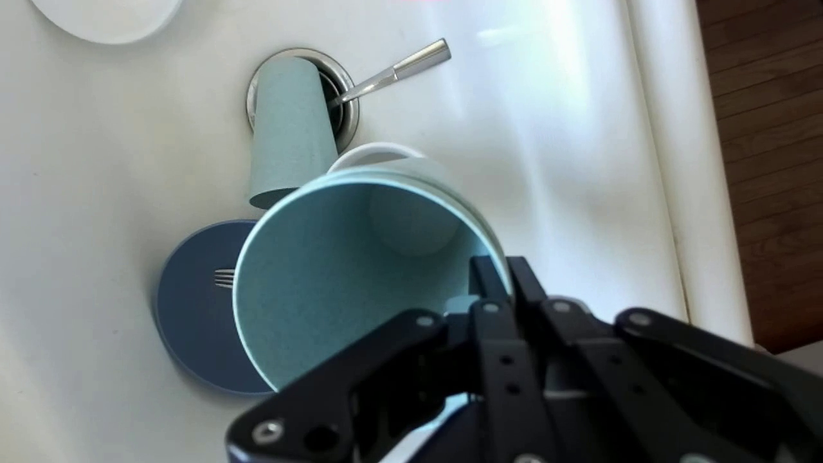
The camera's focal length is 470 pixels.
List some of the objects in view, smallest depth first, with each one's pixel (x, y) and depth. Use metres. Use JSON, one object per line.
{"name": "metal spoon", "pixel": [438, 52], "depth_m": 0.450}
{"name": "blue plate", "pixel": [194, 316], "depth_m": 0.473}
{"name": "metal sink drain", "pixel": [344, 119], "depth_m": 0.475}
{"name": "metal fork", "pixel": [223, 278], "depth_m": 0.501}

